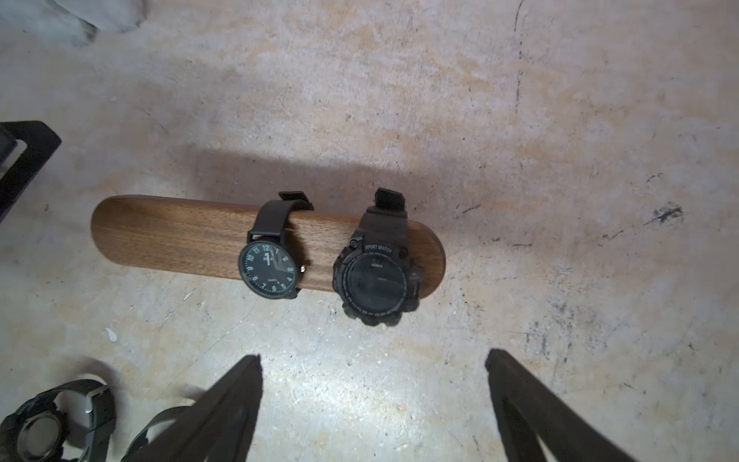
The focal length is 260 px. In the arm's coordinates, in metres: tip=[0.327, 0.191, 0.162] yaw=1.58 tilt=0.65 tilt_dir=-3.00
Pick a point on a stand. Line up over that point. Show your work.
Stand: pixel (172, 236)
Spot straight below the gripper: (389, 317)
Offset right in the image ≈ -0.150 m
Offset up in the image ≈ 0.059 m
Image right, in the arm's axes = (cos(yaw), sin(yaw)) = (cos(1.58), sin(1.58)) = (-0.009, 1.000)
Image up, in the arm's axes = (-sin(yaw), cos(yaw)) = (-1.000, -0.009)
Move = offset right × image right + offset up × image up = -0.150 × (-0.009, 1.000) + 0.059 × (-1.000, -0.009) = (-0.058, -0.151) m
Goal = tip + move = (0.327, 0.191) + (-0.058, -0.151) = (0.269, 0.040) m
Distance to move = √((-0.058)² + (-0.151)²) = 0.162 m
Already lined up (within 0.02 m)? 0.162 ≥ 0.02, so no
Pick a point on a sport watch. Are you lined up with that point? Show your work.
Sport watch: pixel (375, 280)
Spot straight below the gripper: (389, 317)
Offset right in the image ≈ -0.004 m
Offset up in the image ≈ 0.031 m
Image right, in the arm's axes = (cos(yaw), sin(yaw)) = (cos(1.58), sin(1.58)) = (-0.009, 1.000)
Image up, in the arm's axes = (-sin(yaw), cos(yaw)) = (-1.000, -0.009)
Move = offset right × image right + offset up × image up = -0.004 × (-0.009, 1.000) + 0.031 × (-1.000, -0.009) = (-0.031, -0.004) m
Goal = tip + move = (0.327, 0.191) + (-0.031, -0.004) = (0.296, 0.187) m
Distance to move = √((-0.031)² + (-0.004)²) = 0.031 m
Lined up (within 0.02 m)? 0.031 ≥ 0.02, so no
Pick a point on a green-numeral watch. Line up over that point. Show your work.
Green-numeral watch: pixel (270, 270)
Spot straight below the gripper: (389, 317)
Offset right in the image ≈ -0.074 m
Offset up in the image ≈ 0.038 m
Image right, in the arm's axes = (cos(yaw), sin(yaw)) = (cos(1.58), sin(1.58)) = (-0.009, 1.000)
Image up, in the arm's axes = (-sin(yaw), cos(yaw)) = (-1.000, -0.009)
Move = offset right × image right + offset up × image up = -0.074 × (-0.009, 1.000) + 0.038 × (-1.000, -0.009) = (-0.037, -0.074) m
Goal = tip + move = (0.327, 0.191) + (-0.037, -0.074) = (0.290, 0.117) m
Distance to move = √((-0.037)² + (-0.074)²) = 0.083 m
Already lined up (within 0.02 m)? 0.083 ≥ 0.02, so no
